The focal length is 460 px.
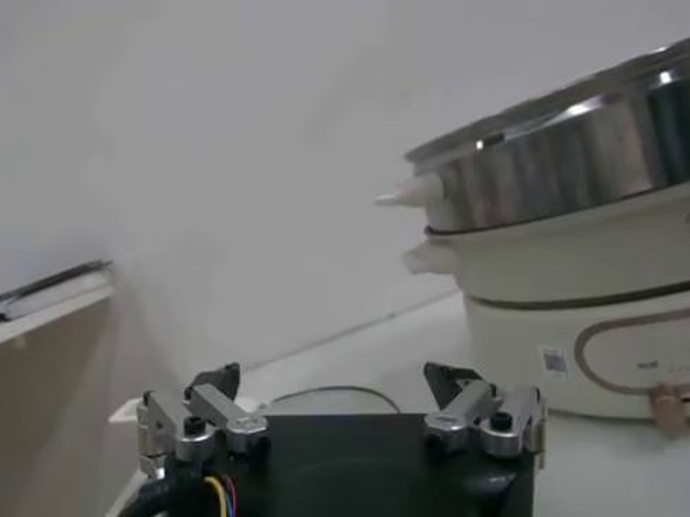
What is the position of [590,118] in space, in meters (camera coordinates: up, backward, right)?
(0.079, -0.271, 0.138)

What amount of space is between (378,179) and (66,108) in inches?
20.40

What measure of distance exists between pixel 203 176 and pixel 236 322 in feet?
0.80

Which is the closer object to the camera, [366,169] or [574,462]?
[574,462]

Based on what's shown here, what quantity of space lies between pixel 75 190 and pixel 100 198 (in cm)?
4.5

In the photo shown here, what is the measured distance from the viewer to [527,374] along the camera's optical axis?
341 mm

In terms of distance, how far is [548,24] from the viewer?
2.327 feet

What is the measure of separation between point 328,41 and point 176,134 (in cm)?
27.8

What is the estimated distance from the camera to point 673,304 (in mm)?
272

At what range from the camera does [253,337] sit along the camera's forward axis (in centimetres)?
76.0

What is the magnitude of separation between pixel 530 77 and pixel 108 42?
65.7 centimetres

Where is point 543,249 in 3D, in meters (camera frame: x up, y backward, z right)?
(0.006, -0.302, 0.125)

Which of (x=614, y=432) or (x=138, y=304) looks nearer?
(x=614, y=432)

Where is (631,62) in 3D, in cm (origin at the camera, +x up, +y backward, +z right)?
(10.7, -26.4, 15.6)

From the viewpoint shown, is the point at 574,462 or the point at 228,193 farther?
the point at 228,193

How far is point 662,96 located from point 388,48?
0.52m

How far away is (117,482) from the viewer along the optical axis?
2.590ft

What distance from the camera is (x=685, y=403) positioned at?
0.28 m

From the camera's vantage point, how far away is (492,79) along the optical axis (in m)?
0.71

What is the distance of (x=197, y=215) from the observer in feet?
2.42

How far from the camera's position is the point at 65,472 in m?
0.79
